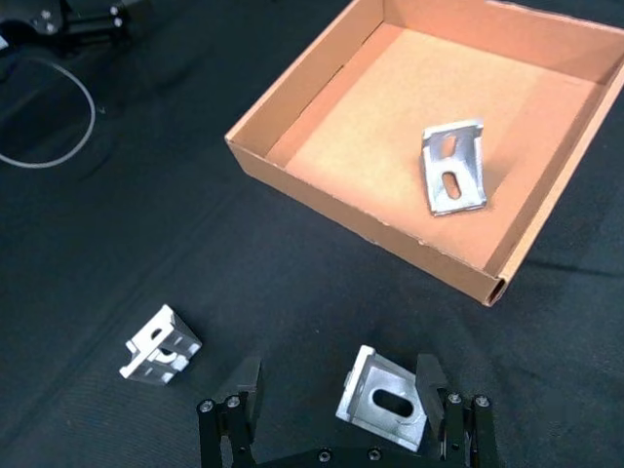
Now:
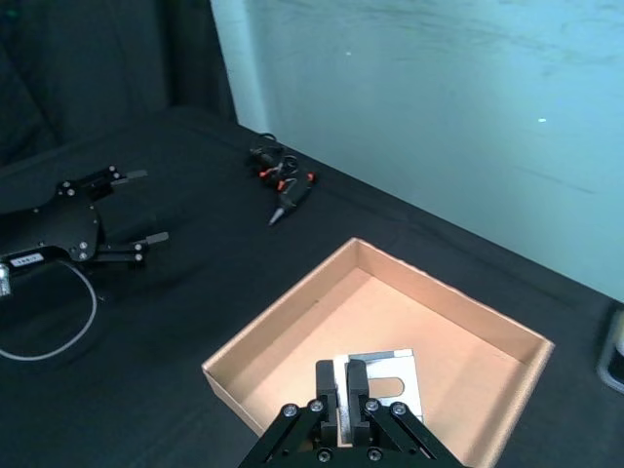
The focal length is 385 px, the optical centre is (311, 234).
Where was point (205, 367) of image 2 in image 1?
[228, 137]
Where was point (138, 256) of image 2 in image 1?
[118, 21]
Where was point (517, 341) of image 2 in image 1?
[597, 55]
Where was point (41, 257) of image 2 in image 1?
[5, 43]
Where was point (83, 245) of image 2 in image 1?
[45, 13]
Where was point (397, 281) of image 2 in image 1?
[436, 23]
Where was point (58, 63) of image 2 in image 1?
out of view
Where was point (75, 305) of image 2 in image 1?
[76, 123]
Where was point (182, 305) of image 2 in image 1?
[191, 101]
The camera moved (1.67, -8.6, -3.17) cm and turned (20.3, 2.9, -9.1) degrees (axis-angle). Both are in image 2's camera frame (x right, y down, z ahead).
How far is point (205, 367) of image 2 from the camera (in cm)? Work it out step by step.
In image 1: (228, 137)
Lens distortion: small
Corrected for the turn = (228, 137) rotated by (-20.3, -2.9, 9.1) degrees = (216, 262)
Parallax in y = 262 - 367 = -105 px
Pixels from centre = 262 - 234 = 28 px
Depth = (focal length * move down - pixels from centre * move ahead) / parallax = (385 * (-8.6) - 28 * (-3.17)) / (-105) = (-3311 - (-88.76)) / (-105) = -3222.24 / (-105) = 30.7 cm
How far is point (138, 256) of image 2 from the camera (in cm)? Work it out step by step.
In image 1: (118, 21)
Lens distortion: small
Corrected for the turn = (118, 21) rotated by (-20.3, -2.9, 9.1) degrees = (142, 147)
Parallax in y = 147 - 256 = -109 px
Pixels from centre = 147 - 234 = -87 px
Depth = (focal length * move down - pixels from centre * move ahead) / parallax = (385 * (-8.6) - (-87) * (-3.17)) / (-109) = (-3311 - 275.79) / (-109) = -3586.79 / (-109) = 32.9 cm
